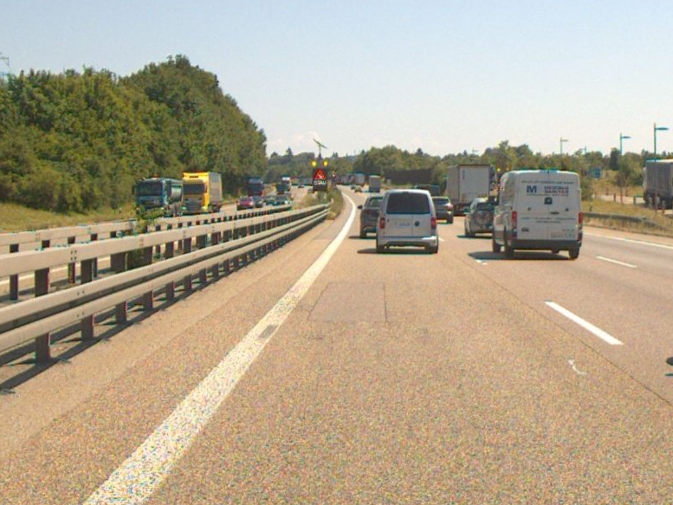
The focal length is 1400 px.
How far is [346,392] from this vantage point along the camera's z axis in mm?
11265

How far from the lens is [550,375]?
12548 mm

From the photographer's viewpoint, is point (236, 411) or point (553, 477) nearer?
point (553, 477)

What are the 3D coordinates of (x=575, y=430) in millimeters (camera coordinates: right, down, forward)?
(1630, 1158, 9507)

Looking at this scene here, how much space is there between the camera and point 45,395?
11232 millimetres

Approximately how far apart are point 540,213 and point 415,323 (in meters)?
19.1

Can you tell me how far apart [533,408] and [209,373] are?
323 centimetres

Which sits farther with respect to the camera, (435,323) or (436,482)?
(435,323)

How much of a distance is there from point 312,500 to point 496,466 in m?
1.44

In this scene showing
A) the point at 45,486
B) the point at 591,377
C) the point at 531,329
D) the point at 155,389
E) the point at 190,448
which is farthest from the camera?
the point at 531,329

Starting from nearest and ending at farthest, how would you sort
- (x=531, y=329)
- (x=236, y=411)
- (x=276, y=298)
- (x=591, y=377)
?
(x=236, y=411) → (x=591, y=377) → (x=531, y=329) → (x=276, y=298)

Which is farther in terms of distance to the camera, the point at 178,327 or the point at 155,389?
the point at 178,327

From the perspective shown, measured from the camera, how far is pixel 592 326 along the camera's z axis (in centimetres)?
1766

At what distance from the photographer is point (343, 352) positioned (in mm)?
14326

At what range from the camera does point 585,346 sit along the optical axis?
49.2ft

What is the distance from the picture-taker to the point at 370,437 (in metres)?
9.19

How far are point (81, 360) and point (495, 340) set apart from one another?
4.70 m

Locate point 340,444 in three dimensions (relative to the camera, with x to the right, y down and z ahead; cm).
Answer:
(3, 116, 892)

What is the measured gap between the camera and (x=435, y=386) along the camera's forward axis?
38.3 ft

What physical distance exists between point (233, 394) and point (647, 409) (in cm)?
323

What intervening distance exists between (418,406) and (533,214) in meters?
26.0

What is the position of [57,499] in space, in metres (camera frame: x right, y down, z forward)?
(-1.43, 1.20, 7.32)

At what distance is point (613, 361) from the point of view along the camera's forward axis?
13.6 meters
